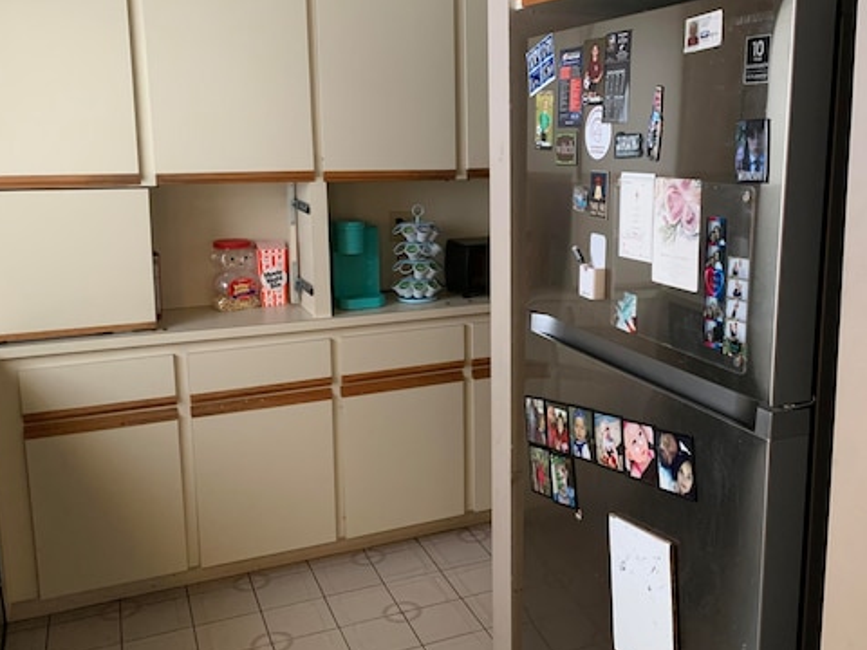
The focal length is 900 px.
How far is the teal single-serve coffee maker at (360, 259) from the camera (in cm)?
316.6
